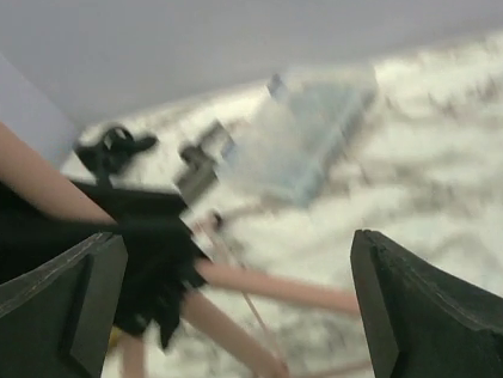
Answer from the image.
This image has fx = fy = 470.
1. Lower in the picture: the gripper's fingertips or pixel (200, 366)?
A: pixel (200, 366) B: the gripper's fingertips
A
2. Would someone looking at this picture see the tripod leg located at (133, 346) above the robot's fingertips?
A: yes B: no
B
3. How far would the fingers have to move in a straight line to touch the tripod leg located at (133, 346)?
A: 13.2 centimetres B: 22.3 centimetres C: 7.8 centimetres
A
